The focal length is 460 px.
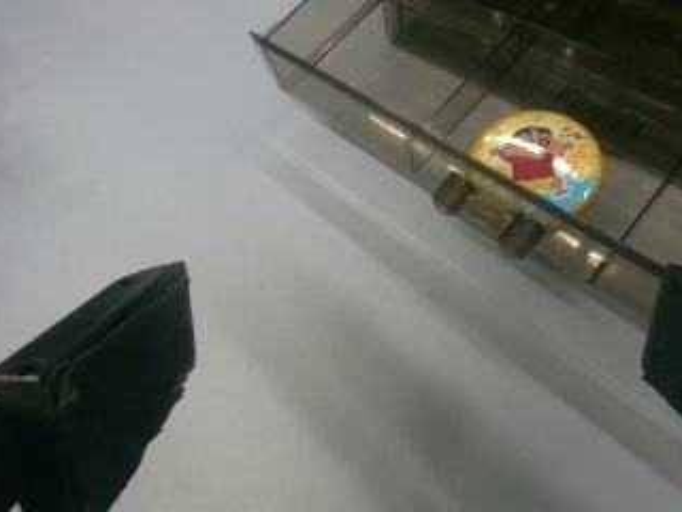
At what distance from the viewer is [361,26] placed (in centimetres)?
25.8

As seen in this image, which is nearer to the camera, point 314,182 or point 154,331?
point 154,331

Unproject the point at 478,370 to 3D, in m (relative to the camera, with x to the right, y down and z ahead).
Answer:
(0.049, 0.041, 0.163)

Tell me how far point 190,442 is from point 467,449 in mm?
100

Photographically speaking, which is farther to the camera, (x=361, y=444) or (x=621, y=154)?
(x=621, y=154)

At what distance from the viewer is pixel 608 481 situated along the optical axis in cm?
13.9

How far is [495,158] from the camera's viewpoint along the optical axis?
0.156m

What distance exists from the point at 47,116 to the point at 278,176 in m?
0.156

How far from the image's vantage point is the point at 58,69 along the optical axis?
0.968 feet

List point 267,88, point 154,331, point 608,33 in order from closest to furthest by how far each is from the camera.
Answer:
point 154,331, point 608,33, point 267,88

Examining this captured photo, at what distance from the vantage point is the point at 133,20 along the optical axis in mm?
304

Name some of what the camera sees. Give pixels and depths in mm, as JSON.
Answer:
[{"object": "badge", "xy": [538, 161], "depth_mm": 151}]

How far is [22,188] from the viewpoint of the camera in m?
0.252

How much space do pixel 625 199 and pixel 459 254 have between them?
0.234 feet

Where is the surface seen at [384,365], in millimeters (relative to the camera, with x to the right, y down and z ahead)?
(16, 41, 170)

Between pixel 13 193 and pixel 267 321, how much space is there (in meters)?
0.166

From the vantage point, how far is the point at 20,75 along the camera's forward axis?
0.300m

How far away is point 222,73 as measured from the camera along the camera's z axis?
0.862ft
